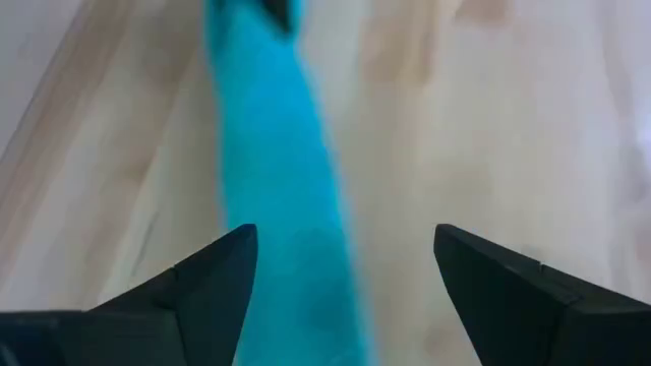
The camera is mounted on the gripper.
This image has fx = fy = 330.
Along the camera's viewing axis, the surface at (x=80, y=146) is 16.4 cm out.
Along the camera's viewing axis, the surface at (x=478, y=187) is 15.6 cm out.
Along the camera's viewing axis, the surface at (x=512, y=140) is 16.4 cm out.
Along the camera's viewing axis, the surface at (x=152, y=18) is 19.1 cm out.
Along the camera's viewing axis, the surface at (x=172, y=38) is 18.6 cm out.
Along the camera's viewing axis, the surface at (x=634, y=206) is 15.2 cm out.
